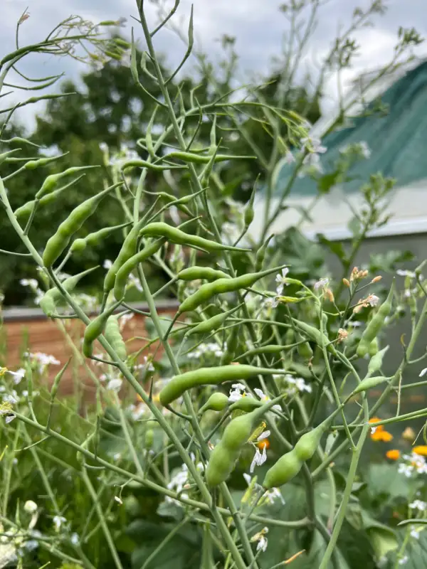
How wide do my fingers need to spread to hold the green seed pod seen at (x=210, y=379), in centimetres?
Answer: 0.8cm
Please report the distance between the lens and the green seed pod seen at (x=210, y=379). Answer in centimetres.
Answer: 38.8cm
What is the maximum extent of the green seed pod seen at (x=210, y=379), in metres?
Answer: 0.062m
